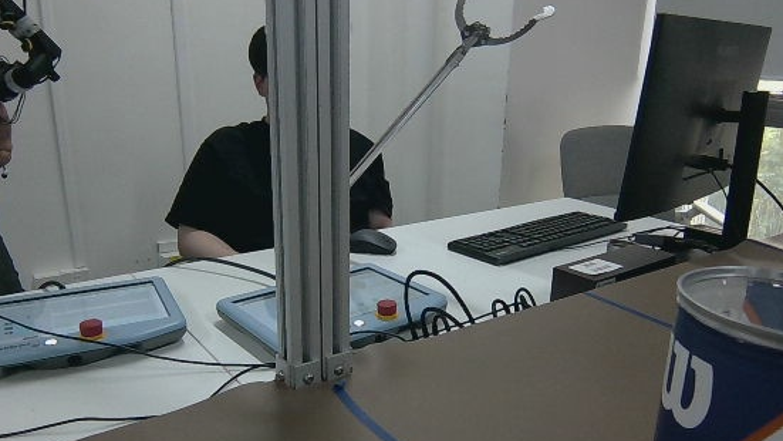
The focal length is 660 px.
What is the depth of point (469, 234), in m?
1.48
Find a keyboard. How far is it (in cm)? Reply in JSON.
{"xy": [540, 236], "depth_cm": 139.0}
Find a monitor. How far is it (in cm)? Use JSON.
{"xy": [698, 123], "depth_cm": 112.6}
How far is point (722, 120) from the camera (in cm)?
118.4
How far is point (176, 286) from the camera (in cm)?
113.7
